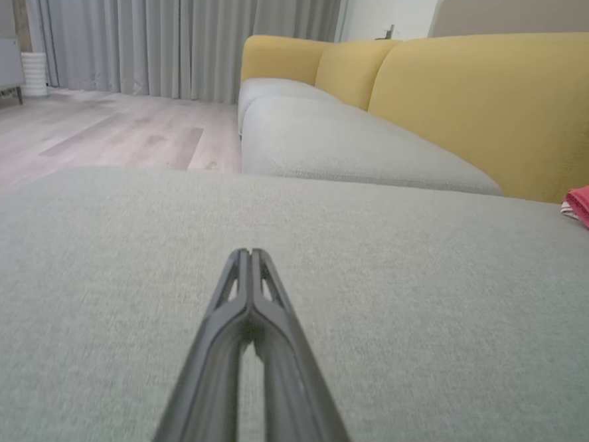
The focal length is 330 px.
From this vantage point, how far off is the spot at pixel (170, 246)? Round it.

27 centimeters

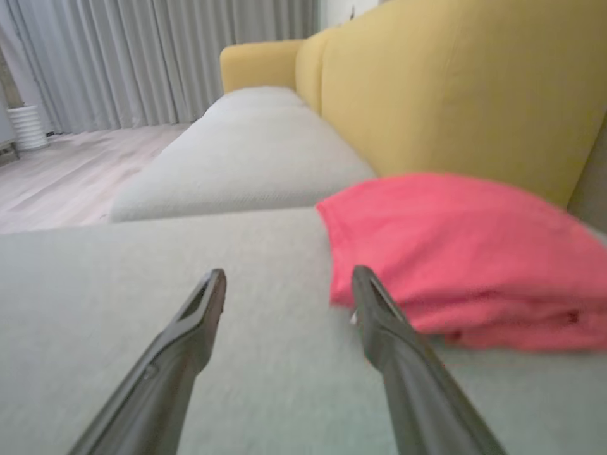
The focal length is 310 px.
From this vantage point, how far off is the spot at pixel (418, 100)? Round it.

55 centimeters

